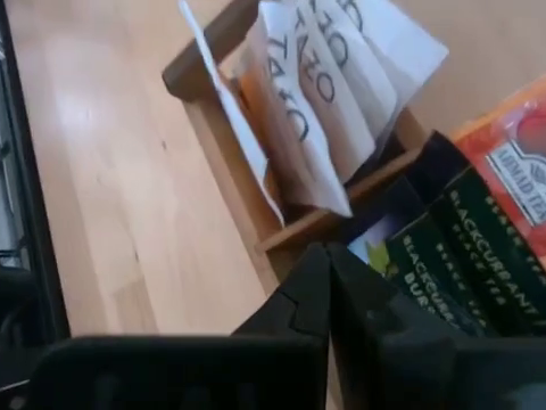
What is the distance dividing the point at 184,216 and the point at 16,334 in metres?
0.166

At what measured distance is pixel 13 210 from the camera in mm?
2074

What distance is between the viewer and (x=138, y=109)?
0.856 ft

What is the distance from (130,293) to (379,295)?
220mm

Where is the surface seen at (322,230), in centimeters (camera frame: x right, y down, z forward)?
(1.8, 0.9, 13.1)

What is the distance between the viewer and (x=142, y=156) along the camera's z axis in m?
0.256

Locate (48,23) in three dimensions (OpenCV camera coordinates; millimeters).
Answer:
(-198, -161, 332)

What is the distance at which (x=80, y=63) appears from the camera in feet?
0.993

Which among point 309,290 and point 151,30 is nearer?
point 309,290

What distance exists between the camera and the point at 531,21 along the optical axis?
0.459ft

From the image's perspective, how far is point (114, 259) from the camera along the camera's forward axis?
26.4 cm

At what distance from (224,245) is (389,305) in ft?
0.506

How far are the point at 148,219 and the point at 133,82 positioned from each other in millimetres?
100

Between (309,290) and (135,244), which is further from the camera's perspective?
(135,244)

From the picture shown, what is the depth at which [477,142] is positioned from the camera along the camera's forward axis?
0.478 ft

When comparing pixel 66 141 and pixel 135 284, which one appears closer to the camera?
pixel 135 284

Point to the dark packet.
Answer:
(488,284)

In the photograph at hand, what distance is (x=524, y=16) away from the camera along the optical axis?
141mm
